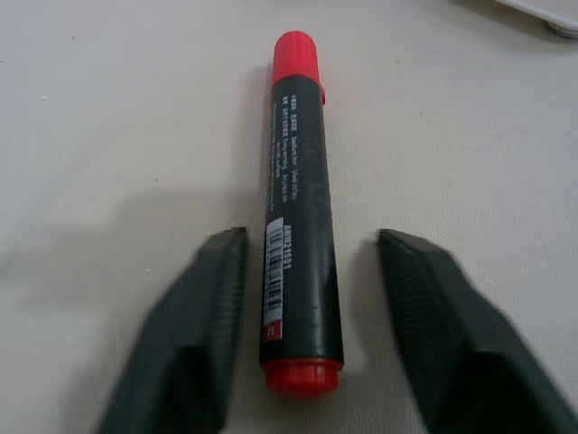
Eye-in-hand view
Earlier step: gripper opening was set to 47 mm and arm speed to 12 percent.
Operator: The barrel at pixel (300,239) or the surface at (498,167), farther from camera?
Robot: The surface at (498,167) is further away.
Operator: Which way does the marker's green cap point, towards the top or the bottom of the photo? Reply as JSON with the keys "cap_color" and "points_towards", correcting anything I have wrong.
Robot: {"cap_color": "red", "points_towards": "top"}
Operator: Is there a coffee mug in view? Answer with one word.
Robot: No
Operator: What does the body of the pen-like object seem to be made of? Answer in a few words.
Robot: Smooth, hard plastic
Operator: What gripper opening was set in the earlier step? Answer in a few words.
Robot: 47 mm
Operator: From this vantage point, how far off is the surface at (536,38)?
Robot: Roughly 154 mm.
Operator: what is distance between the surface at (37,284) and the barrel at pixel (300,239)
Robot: 75 mm or so.
